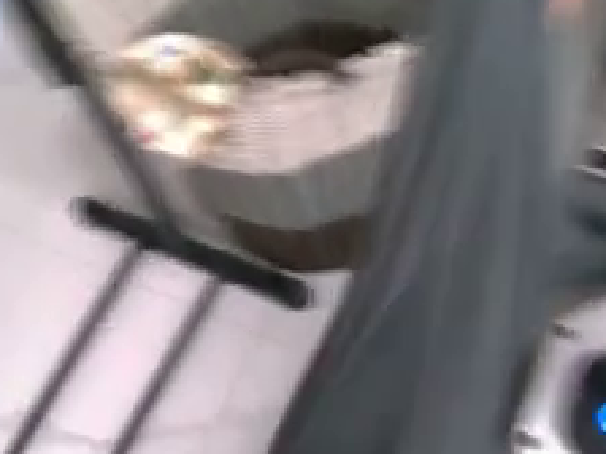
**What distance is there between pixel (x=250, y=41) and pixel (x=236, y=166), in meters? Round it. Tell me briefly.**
A straight line from pixel (x=250, y=41) to pixel (x=236, y=166) would be 0.36 m long.

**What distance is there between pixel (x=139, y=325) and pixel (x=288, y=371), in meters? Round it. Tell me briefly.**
A straight line from pixel (x=139, y=325) to pixel (x=288, y=371) would be 0.23 m long.

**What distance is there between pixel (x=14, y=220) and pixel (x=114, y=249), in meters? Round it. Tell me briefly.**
A straight line from pixel (x=14, y=220) to pixel (x=114, y=249) would be 0.19 m long.

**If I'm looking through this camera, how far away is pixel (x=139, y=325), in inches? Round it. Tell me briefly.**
Relative to the camera, pixel (x=139, y=325) sits at a depth of 50 in.

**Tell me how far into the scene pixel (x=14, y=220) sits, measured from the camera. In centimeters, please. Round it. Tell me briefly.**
The distance from the camera to pixel (x=14, y=220) is 139 cm.

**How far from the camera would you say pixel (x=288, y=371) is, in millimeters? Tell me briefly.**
Relative to the camera, pixel (x=288, y=371) sits at a depth of 1223 mm.

